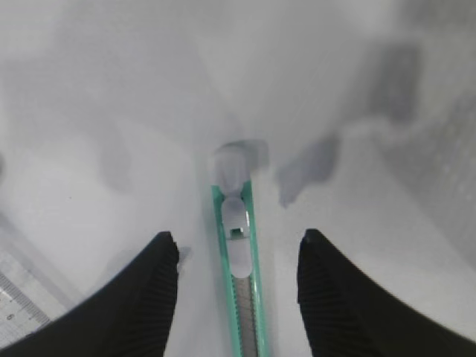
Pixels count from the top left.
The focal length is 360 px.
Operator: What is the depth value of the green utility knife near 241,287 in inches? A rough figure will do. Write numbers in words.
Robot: six inches
